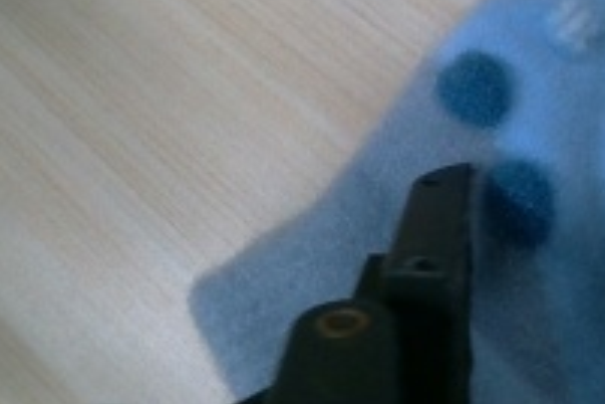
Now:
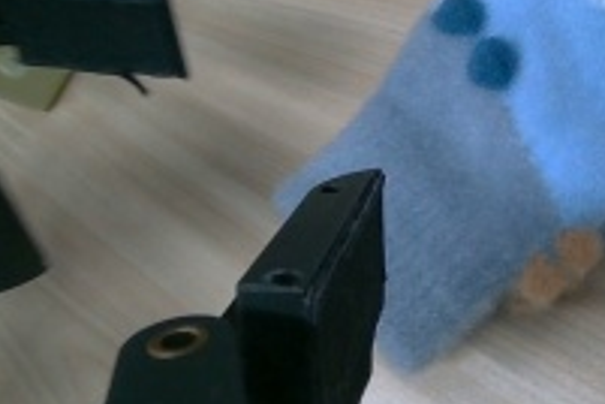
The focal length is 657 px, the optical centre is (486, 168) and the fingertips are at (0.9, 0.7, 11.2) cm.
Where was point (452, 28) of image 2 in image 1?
[466, 112]
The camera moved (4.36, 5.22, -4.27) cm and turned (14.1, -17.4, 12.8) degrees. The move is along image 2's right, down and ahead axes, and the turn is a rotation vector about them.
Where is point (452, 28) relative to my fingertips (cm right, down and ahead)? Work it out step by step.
Same point in image 1: (466, 112)
Lens distortion: small
Without the rotation = (466, 112) rotated by (-14.1, 17.4, -12.8) degrees = (676, 258)
Shift in y = 258 - 28 = 230 px
Pixels from centre = 258 - 168 = 90 px
Depth = (focal length × move down - pixels from centre × move ahead) / shift = (657 × 5.22 - 90 × (-4.27)) / 230 = (3429.54 - (-384.3)) / 230 = 3813.84 / 230 = 16.6 cm
Right of the camera = (x - centre x) × depth / focal length = (452 - 486) × 16.6 / 657 = -0.9 cm
Down from the camera = (y - centre y) × depth / focal length = (28 - 168) × 16.6 / 657 = -3.5 cm
Offset = (right, down, depth) - fingertips = (-0.9, -3.5, 16.6) - (0.9, 0.7, 11.2) = (-1.8, -4.2, 5.4) cm
Between the fingers? no
